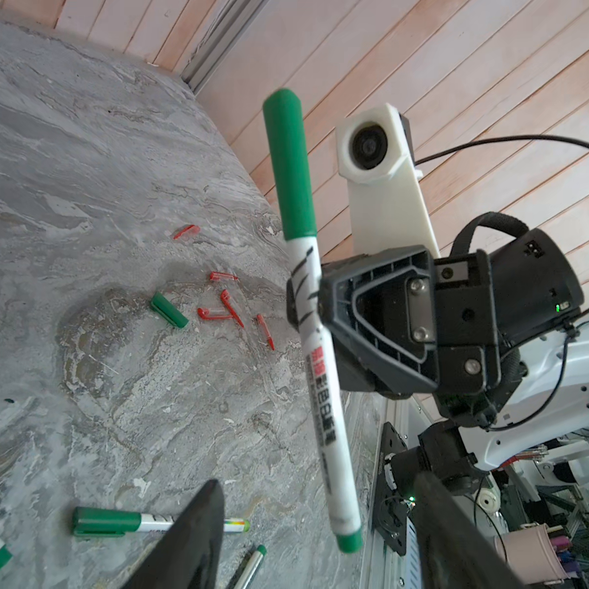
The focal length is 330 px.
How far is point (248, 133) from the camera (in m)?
0.682
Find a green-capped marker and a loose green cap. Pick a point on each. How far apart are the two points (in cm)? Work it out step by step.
Green-capped marker: at (319, 357), depth ≈ 11.8 cm
Loose green cap: at (170, 310), depth ≈ 33.1 cm
Gap in the image plane ≈ 15.0 cm
Depth gap = 33.1 - 11.8 = 21.3 cm
Straight-line distance = sqrt(gap in the image plane^2 + depth gap^2) = sqrt(15.0^2 + 21.3^2) = 26.1 cm
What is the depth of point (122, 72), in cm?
47.7
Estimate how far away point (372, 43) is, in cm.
58.0
